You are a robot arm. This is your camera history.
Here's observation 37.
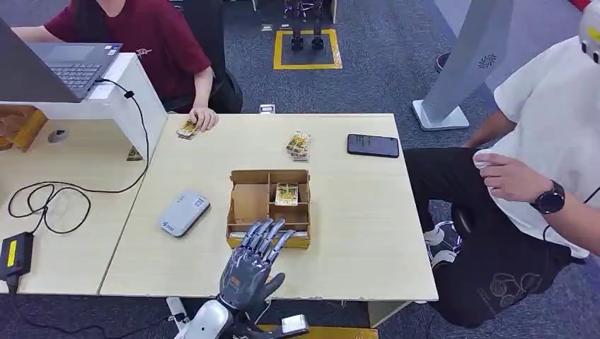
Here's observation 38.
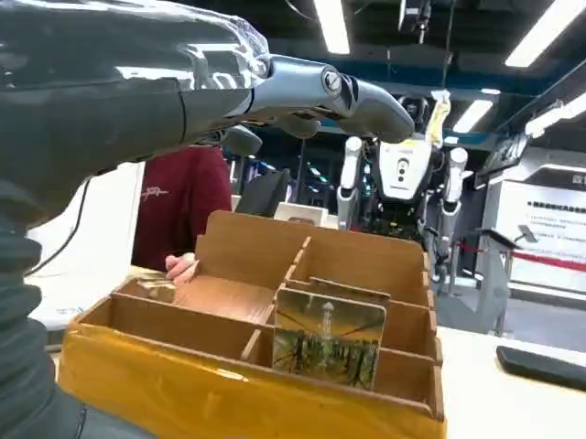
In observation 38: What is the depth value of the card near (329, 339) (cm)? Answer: 19.6 centimetres
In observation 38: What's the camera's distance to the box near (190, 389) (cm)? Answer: 20.0 centimetres
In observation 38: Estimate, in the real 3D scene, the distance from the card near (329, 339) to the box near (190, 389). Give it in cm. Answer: 7.4 centimetres
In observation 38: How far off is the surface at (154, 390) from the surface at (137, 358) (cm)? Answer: 1.8 centimetres
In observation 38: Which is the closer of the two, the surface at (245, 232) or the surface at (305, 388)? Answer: the surface at (305, 388)
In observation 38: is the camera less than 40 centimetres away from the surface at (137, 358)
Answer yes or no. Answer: yes
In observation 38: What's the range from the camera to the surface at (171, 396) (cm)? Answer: 20.2 centimetres
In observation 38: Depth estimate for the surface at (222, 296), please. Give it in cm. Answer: 32.9 centimetres
